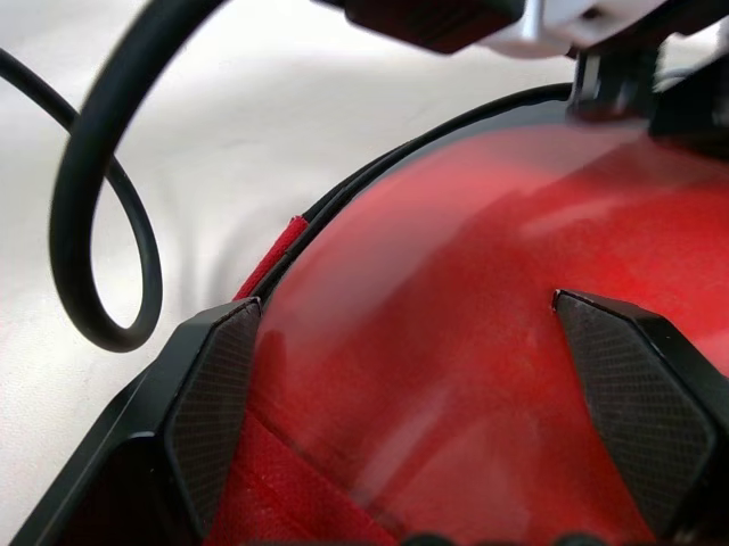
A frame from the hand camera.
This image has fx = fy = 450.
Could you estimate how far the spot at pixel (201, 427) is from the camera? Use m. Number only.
0.068
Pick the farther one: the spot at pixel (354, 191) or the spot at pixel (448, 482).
spot at pixel (354, 191)
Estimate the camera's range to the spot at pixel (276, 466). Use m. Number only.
0.086
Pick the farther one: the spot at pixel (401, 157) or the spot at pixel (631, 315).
spot at pixel (401, 157)
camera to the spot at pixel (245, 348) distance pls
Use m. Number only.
0.089
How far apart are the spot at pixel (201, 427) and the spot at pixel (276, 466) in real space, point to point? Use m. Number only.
0.025
